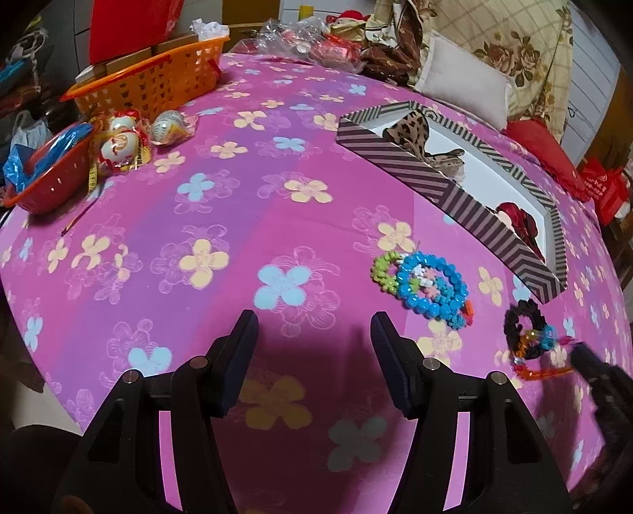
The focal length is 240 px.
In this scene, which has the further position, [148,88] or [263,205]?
[148,88]

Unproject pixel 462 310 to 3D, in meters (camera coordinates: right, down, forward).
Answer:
(0.115, 0.040, 0.161)

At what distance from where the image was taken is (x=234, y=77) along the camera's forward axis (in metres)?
0.419

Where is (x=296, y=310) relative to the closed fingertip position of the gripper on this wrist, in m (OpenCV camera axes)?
(-0.010, -0.002, 0.025)

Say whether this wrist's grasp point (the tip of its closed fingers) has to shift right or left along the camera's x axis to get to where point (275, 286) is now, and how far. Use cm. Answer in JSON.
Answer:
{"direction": "left", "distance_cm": 2.6}

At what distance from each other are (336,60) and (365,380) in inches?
34.99

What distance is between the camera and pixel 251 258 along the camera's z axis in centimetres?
17.4

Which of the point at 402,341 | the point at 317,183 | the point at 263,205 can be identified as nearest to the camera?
the point at 402,341

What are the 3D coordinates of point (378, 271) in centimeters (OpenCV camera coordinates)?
(4.7, 0.9, 17.0)

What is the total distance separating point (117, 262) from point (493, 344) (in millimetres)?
320

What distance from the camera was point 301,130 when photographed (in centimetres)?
28.9

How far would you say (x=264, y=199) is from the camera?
20.9 centimetres

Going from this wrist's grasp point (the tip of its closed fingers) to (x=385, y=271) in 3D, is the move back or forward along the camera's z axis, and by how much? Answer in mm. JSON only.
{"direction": "forward", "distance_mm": 45}

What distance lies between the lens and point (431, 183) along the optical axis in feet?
0.728

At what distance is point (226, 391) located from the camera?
6.8 centimetres

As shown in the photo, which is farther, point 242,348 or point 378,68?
point 378,68

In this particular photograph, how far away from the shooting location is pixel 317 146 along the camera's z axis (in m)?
0.271

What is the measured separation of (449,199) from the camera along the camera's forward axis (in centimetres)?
21.6

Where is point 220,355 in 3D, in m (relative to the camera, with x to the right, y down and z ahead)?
(-0.034, 0.036, 0.081)

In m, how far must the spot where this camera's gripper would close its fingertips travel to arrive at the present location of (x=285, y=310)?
0.030

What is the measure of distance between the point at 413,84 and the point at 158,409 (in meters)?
1.026

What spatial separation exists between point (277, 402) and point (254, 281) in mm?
82

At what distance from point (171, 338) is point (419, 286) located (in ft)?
0.585

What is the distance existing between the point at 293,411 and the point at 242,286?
8.8 cm

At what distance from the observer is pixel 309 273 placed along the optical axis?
17.3cm

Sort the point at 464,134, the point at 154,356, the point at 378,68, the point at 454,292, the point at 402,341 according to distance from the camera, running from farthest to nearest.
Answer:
the point at 378,68 → the point at 464,134 → the point at 454,292 → the point at 154,356 → the point at 402,341

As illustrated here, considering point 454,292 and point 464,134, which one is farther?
point 464,134
